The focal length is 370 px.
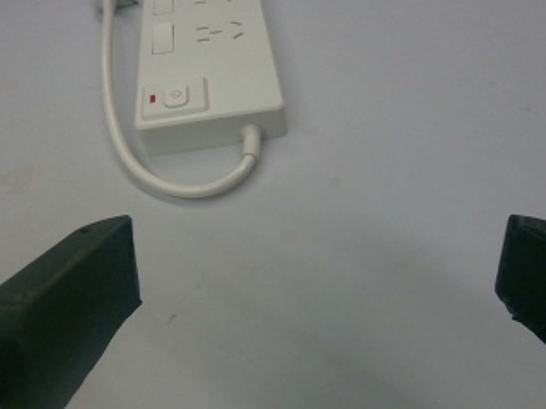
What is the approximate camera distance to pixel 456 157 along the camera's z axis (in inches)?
8.32

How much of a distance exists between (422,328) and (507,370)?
3.7cm

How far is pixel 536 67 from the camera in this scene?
0.806 feet

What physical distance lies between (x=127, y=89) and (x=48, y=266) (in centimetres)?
22.2

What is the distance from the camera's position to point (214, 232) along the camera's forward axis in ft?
0.65

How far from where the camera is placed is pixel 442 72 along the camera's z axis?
0.817 ft

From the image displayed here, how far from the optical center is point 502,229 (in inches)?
7.36

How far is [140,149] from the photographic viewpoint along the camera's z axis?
0.23 metres

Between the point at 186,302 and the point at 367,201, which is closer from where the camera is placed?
the point at 186,302

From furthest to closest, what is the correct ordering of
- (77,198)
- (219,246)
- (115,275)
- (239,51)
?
(239,51)
(77,198)
(219,246)
(115,275)

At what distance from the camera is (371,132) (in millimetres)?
226

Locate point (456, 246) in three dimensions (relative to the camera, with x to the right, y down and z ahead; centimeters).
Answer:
(9.2, 2.1, 18.4)

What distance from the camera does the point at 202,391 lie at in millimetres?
158

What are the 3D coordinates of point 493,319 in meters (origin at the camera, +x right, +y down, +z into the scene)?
(0.100, 0.052, 0.165)

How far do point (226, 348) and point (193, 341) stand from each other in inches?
0.60

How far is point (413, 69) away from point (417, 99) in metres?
0.03

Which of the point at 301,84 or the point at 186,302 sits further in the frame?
the point at 301,84

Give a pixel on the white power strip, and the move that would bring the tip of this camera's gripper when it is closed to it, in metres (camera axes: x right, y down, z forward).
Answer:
(210,77), offset (-0.049, -0.083, 0.112)
